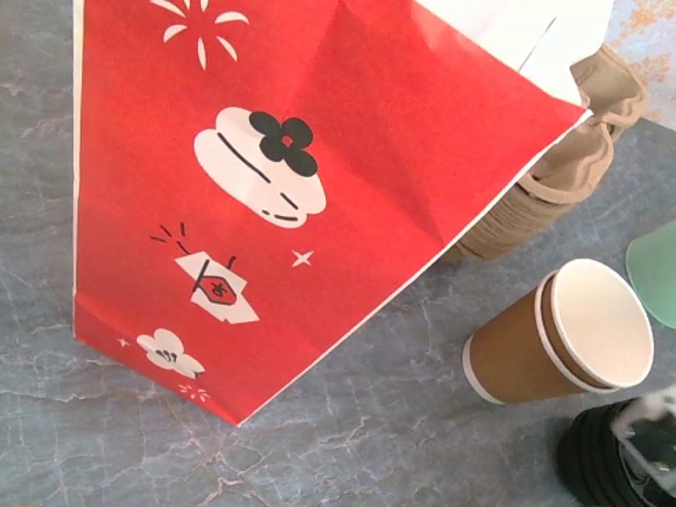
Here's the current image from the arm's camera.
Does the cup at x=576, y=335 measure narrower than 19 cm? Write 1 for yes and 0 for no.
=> 1
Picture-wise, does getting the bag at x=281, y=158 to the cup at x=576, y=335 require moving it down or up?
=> down
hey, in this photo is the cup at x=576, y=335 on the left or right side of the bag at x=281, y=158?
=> right
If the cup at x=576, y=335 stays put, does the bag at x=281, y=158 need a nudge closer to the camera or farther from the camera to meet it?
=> farther
